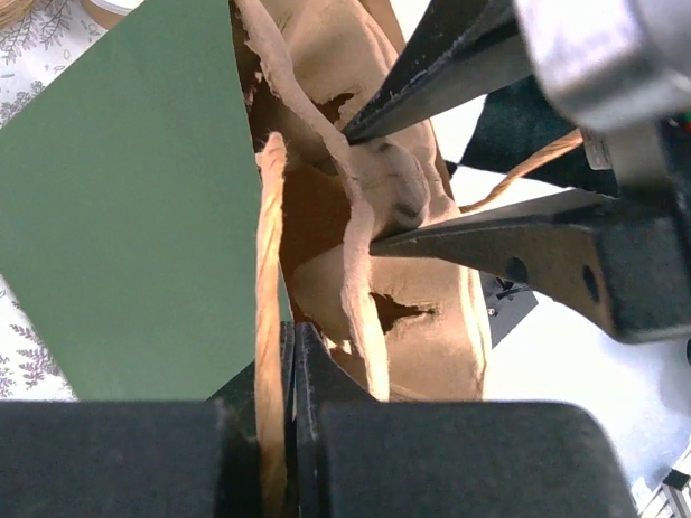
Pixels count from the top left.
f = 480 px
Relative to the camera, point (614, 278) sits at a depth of 8 cm.
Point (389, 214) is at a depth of 17 cm.
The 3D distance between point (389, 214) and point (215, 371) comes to 9 cm.
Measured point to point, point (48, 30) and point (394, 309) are 35 cm apart.
